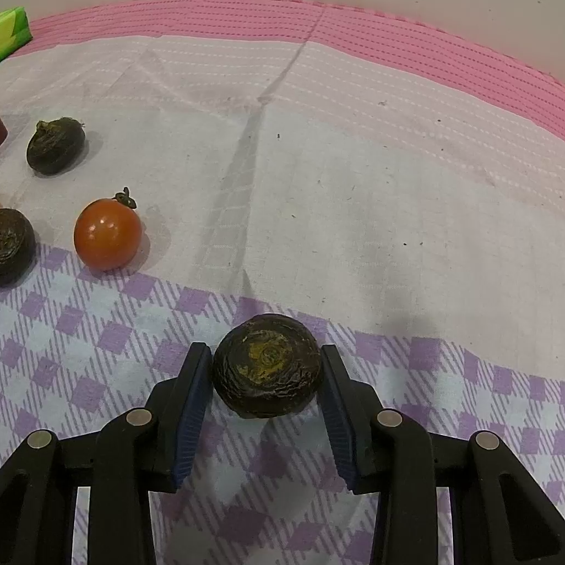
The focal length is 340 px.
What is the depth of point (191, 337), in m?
0.131
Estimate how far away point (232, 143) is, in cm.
18.7
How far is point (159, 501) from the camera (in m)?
0.099
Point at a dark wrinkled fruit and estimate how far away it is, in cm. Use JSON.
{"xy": [3, 246], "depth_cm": 13.1}
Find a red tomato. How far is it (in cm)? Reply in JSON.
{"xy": [107, 234], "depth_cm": 12.9}
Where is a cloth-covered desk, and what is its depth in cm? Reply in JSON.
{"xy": [368, 180], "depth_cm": 17.3}
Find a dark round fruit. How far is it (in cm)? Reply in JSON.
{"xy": [266, 372], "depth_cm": 10.3}
